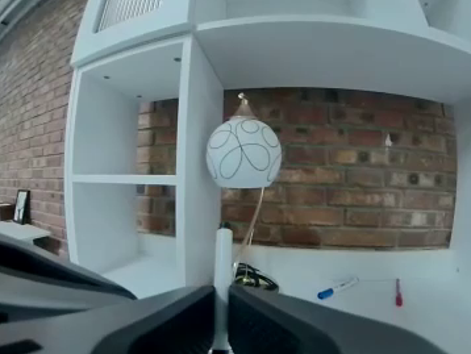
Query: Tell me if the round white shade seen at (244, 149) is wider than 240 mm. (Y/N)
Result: N
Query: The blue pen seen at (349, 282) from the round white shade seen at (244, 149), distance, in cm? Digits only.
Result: 42.9
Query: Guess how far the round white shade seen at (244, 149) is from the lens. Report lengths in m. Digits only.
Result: 0.289
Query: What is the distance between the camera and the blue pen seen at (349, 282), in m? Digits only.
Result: 0.426
